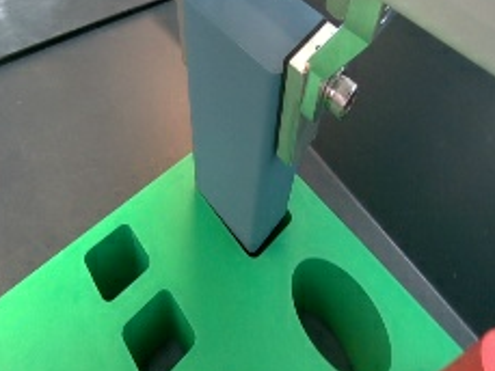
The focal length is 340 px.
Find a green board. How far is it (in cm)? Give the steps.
Position in the image: (156, 320)
Opposite edges: (5, 295), (409, 295)
Apparent size = 409 − 5 = 404 px
Actual size ≈ 20.8 cm
Distance from the camera = focal length × actual size ÷ apparent size = 340 × 20.8 ÷ 404 = 17.5 cm
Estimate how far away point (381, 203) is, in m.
0.26
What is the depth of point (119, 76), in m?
0.33
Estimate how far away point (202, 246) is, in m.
0.19
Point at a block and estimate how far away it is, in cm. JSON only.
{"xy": [241, 26], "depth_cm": 11.8}
